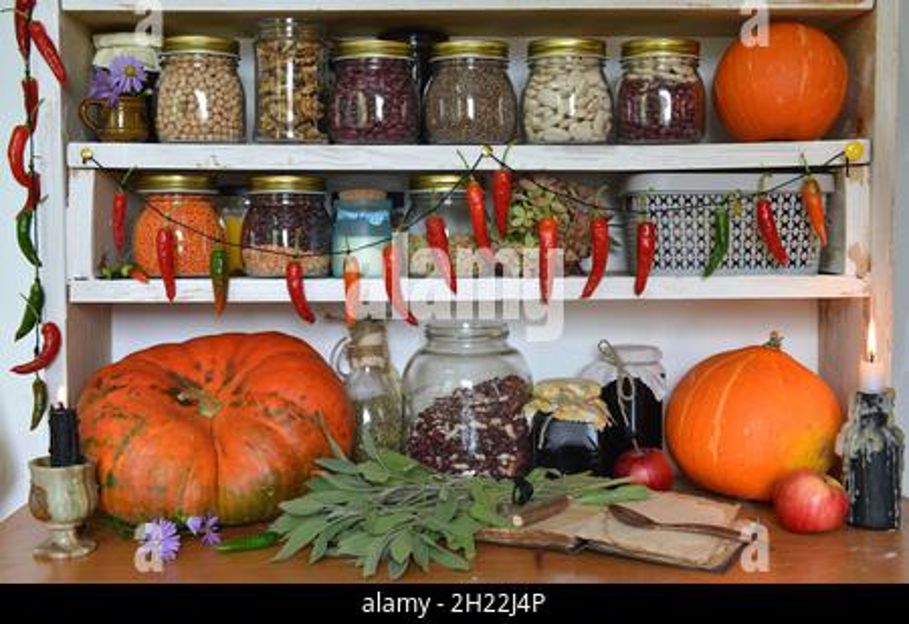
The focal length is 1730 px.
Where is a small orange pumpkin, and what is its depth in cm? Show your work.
Position in the image: (752, 421)
Edge pixels: (667, 435), (839, 406)
Span in the image = √((839 − 667)² + (435 − 406)²) = 174 px
Physical span ≈ 17.8 cm
Depth = focal length × physical span ÷ span in the image = 1730 × 17.8 ÷ 174 = 177.0 cm
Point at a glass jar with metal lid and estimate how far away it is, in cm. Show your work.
Position in the image: (289, 81)
Edge pixels: (287, 19), (293, 142)
Span in the image = √((293 − 287)² + (142 − 19)²) = 123 px
Physical span ≈ 12.6 cm
Depth = focal length × physical span ÷ span in the image = 1730 × 12.6 ÷ 123 = 177.2 cm
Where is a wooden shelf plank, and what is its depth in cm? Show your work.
Position in the image: (475, 287)
Edge pixels: (69, 293), (869, 287)
Span in the image = √((869 − 69)² + (293 − 287)²) = 800 px
Physical span ≈ 80.8 cm
Depth = focal length × physical span ÷ span in the image = 1730 × 80.8 ÷ 800 = 174.7 cm
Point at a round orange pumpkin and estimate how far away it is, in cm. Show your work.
Position in the image: (211, 427)
Edge pixels: (83, 449), (348, 400)
Span in the image = √((348 − 83)² + (449 − 400)²) = 269 px
Physical span ≈ 26.2 cm
Depth = focal length × physical span ÷ span in the image = 1730 × 26.2 ÷ 269 = 168.5 cm
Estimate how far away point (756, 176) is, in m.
1.766
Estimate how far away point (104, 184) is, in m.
1.770
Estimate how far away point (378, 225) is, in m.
1.774
